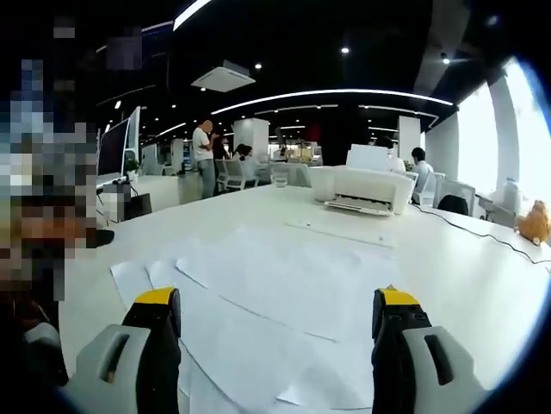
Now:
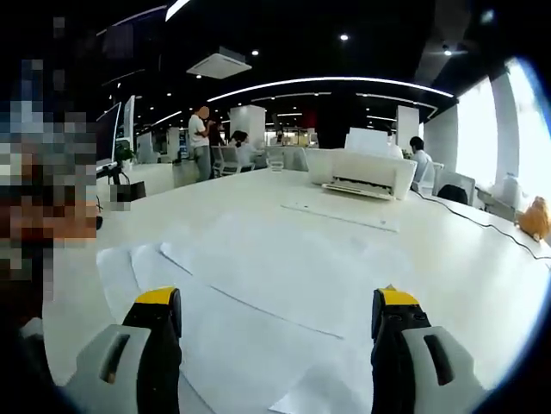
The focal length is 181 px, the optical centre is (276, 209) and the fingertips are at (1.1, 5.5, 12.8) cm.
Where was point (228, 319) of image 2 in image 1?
[237, 325]
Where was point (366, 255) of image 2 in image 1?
[365, 269]
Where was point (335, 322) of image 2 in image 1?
[334, 327]
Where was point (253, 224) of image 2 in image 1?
[260, 242]
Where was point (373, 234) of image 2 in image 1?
[371, 250]
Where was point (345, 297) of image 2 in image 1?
[344, 307]
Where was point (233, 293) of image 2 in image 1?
[240, 302]
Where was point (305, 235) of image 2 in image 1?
[307, 251]
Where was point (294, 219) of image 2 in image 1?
[296, 236]
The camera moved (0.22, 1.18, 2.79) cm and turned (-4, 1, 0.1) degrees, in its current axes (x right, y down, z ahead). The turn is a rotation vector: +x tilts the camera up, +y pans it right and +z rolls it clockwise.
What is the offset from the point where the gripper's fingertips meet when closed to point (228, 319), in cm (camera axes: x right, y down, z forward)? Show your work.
Match in image 1: (237, 325)
Lens distortion: too large to triangulate
Depth by eye ≈ 14.5 cm
Right of the camera ≈ -4.5 cm
Down from the camera ≈ 10.5 cm
From the fingertips = (right, down, depth) − fingertips = (-4.5, 10.5, 14.5) − (1.1, 5.5, 12.8) = (-5.6, 5.0, 1.7) cm
Would closing now pinch that exact spot? no
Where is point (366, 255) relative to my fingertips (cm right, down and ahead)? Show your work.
Match in image 1: (365, 269)
Lens distortion: too large to triangulate
Depth by eye ≈ 24.8 cm
Right of the camera ≈ 13.9 cm
Down from the camera ≈ 7.2 cm
From the fingertips = (right, down, depth) − fingertips = (13.9, 7.2, 24.8) − (1.1, 5.5, 12.8) = (12.8, 1.7, 12.0) cm
Would closing now pinch that exact spot? no
